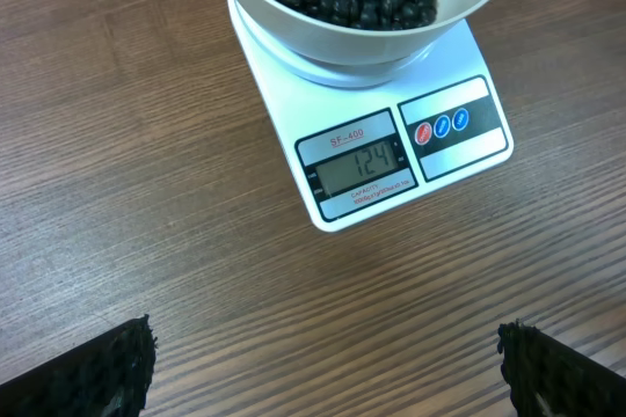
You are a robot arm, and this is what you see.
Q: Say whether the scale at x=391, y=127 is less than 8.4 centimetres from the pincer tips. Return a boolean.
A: false
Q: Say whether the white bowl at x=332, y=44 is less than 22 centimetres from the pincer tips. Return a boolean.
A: true
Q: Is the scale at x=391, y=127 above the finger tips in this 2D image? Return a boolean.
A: true
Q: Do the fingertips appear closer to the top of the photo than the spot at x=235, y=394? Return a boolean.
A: true
